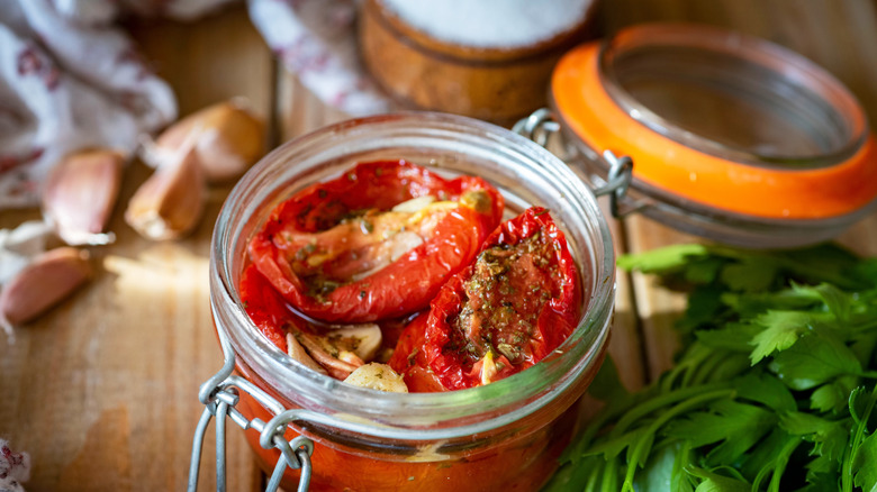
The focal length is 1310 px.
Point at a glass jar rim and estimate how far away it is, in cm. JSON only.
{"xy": [413, 406], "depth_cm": 25.7}
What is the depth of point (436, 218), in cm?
29.1
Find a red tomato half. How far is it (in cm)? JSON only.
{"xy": [373, 239], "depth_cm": 29.3}
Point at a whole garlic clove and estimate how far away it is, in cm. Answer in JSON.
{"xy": [213, 140], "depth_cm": 35.9}
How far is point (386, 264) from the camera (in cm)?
29.1
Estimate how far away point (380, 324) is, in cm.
29.0
